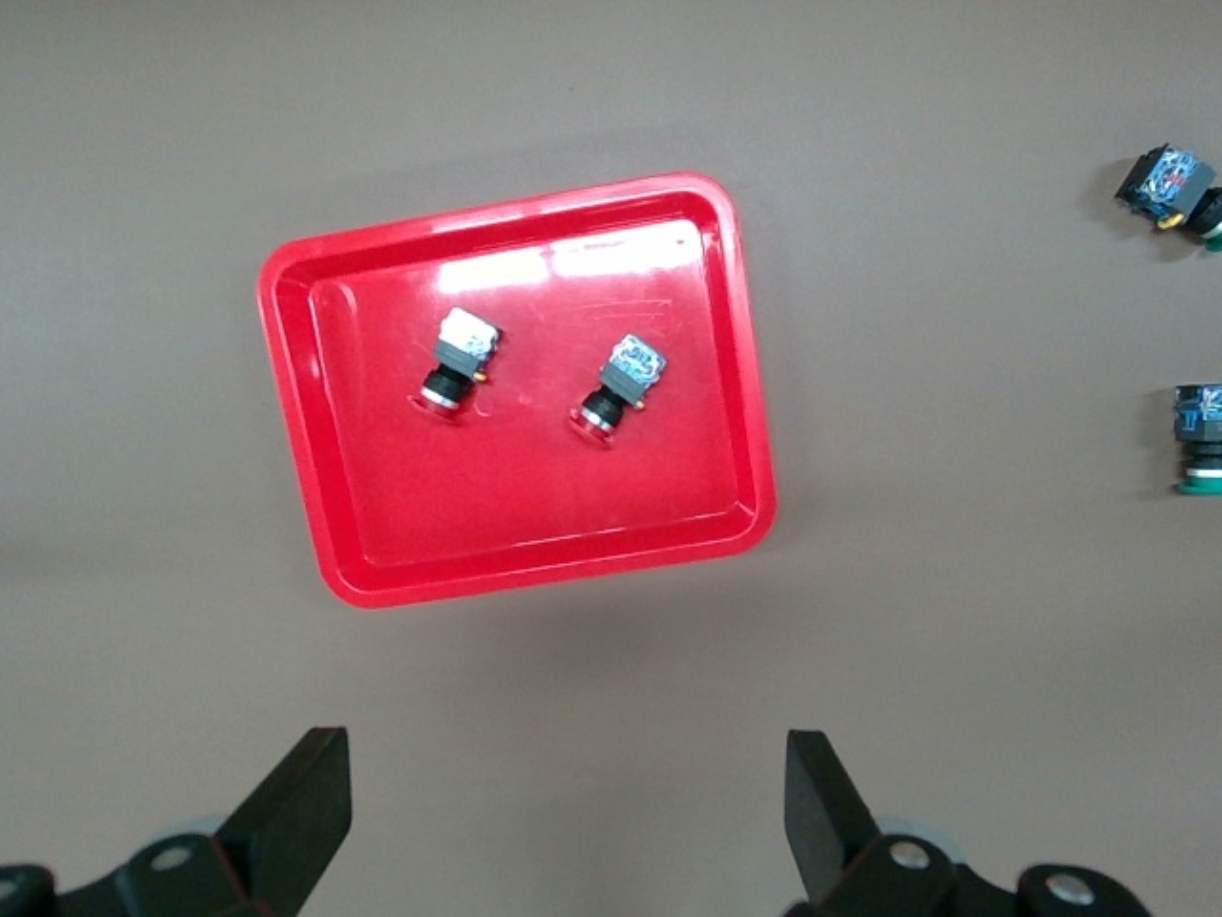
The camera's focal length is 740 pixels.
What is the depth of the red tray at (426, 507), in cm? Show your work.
Physical span ~ 33.0 cm
Edges: (289, 429), (755, 355)
Span in pixels = sqrt((755 - 289)**2 + (429 - 355)**2) = 472 px
Depth = focal length * physical span / span in pixels = 740 * 33.0 / 472 = 51.7 cm
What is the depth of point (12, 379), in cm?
54.8
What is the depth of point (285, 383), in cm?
51.6
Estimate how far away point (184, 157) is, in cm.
52.1
